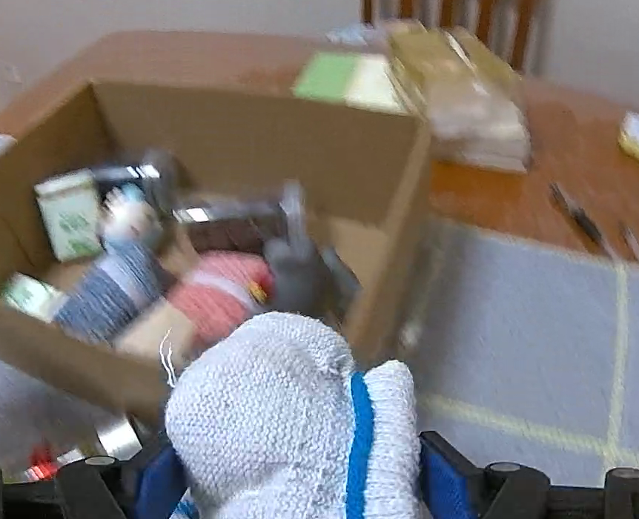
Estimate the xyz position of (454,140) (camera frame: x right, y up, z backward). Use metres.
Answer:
(0.120, 0.107, -0.476)

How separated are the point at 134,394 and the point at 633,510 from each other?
0.777 ft

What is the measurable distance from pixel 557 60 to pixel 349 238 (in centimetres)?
94.2

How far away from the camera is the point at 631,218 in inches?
17.19

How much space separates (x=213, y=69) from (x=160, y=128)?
25.9 cm

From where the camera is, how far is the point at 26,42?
1638mm

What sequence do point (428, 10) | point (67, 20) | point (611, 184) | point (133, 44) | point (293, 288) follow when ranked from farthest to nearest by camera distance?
1. point (67, 20)
2. point (428, 10)
3. point (133, 44)
4. point (611, 184)
5. point (293, 288)

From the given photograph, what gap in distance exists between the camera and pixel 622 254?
0.404 metres

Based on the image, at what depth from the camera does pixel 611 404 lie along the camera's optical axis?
1.006ft

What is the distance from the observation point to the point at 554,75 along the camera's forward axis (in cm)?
111.5

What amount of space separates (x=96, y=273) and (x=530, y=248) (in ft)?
1.040

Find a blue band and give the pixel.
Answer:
(359, 469)

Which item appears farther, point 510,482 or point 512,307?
point 512,307

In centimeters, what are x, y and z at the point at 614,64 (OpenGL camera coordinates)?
(64.1, 43.7, -103.1)

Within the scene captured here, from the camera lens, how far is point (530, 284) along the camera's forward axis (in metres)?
0.380

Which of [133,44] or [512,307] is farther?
[133,44]

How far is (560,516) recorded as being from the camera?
0.079m

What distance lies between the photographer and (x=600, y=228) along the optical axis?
42.7cm
